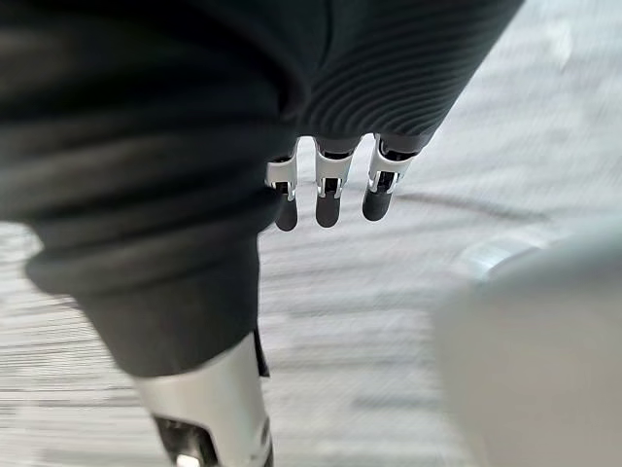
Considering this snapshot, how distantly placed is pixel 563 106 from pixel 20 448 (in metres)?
1.33

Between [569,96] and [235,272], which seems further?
[569,96]

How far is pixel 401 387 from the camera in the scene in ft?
1.55

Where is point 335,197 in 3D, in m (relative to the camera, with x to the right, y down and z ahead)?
(0.020, -0.029, 0.180)

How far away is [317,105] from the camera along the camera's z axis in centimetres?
7.7

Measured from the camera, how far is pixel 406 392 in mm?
469

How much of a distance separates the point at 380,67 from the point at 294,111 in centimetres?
2.4

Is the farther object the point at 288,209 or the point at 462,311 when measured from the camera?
the point at 462,311

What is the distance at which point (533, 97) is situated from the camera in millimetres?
502

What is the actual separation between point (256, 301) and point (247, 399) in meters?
0.02

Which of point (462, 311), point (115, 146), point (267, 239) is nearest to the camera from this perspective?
point (115, 146)

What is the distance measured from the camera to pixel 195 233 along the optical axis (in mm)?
50

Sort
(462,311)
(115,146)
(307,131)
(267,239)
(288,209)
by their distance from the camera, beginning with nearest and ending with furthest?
(115,146), (307,131), (288,209), (462,311), (267,239)

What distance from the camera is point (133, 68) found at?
0.04 metres

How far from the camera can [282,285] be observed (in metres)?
0.57

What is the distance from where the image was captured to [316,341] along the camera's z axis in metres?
0.53

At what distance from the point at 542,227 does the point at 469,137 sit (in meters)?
0.19

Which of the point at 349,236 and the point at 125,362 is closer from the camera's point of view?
the point at 125,362

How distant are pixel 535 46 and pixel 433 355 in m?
0.57

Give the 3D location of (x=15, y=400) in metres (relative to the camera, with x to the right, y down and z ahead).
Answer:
(-0.711, 0.381, 0.708)

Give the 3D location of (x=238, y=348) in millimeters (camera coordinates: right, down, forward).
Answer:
(-13, 21, 61)

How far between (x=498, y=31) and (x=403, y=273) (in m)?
0.47

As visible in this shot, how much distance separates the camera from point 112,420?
620 millimetres
